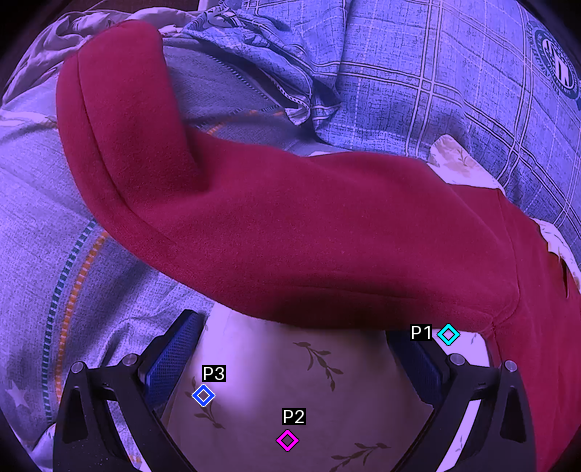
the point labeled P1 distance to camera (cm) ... 9
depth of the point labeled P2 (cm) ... 7
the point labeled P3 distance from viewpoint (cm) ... 8
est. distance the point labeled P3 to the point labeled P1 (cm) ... 12
